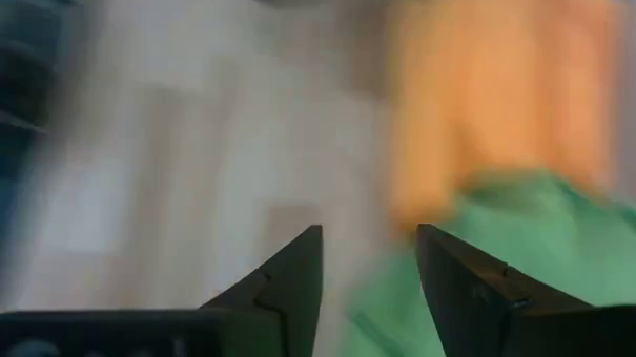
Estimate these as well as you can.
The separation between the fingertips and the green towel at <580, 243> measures 0.17 meters.
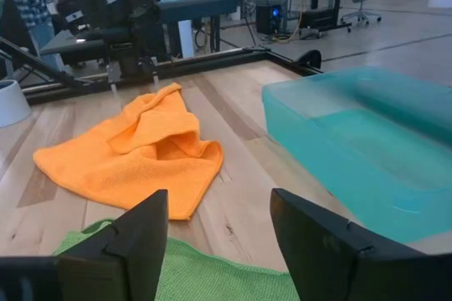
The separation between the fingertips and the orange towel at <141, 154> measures 0.27 meters.
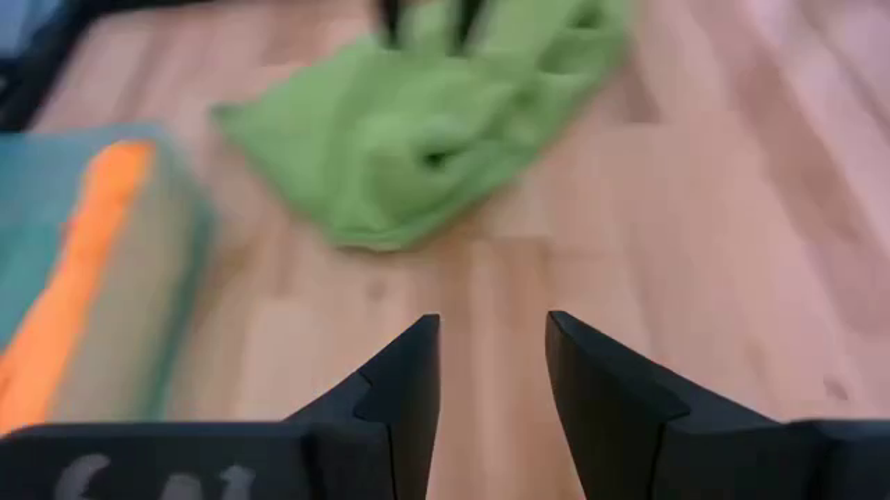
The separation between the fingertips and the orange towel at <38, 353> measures 0.23 meters.
